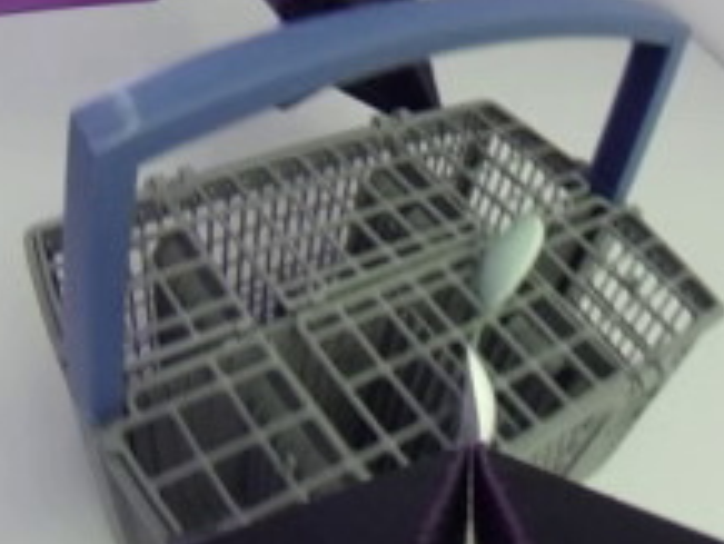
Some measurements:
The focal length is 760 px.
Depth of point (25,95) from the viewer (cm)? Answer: 48.4 cm
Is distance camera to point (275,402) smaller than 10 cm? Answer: No
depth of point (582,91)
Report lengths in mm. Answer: 610 mm
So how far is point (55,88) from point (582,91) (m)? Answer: 0.420 m
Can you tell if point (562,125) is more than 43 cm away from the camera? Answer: Yes
